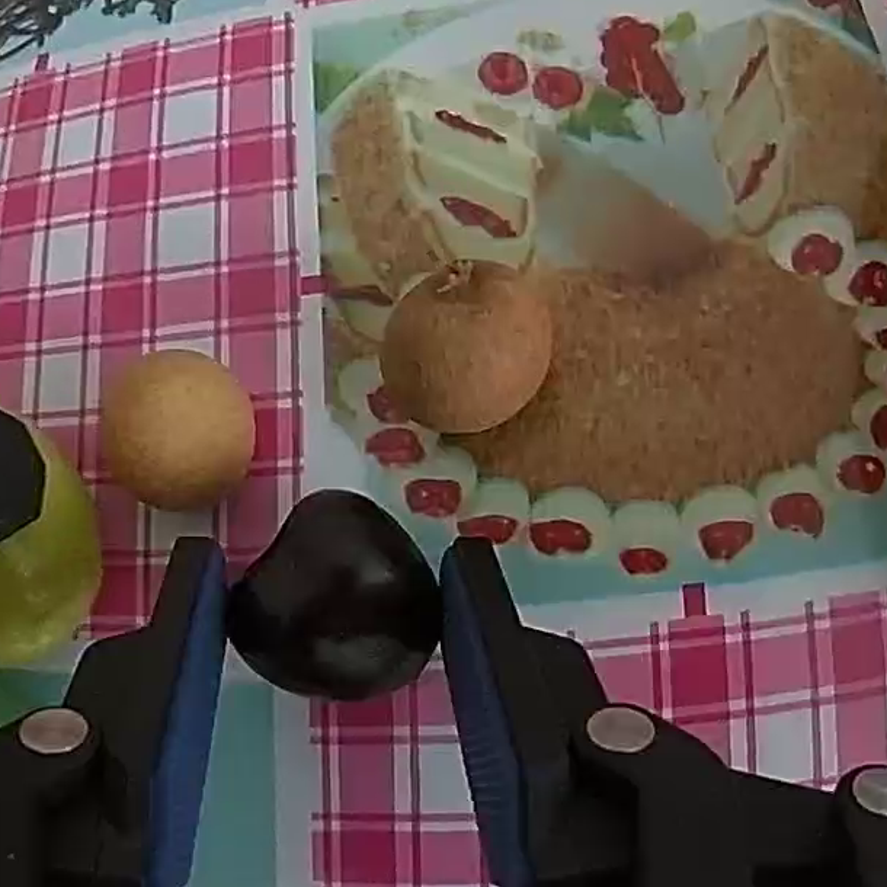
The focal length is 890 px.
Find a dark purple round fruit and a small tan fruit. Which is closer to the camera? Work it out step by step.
Dark purple round fruit: pixel (339, 611), depth ≈ 11.2 cm
Small tan fruit: pixel (178, 415), depth ≈ 13.3 cm
Depths: 11.2 < 13.3
Answer: dark purple round fruit
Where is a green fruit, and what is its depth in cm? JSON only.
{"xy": [23, 592], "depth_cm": 12.4}
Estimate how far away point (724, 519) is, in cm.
12.5
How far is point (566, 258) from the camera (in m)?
0.15
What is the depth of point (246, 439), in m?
0.14
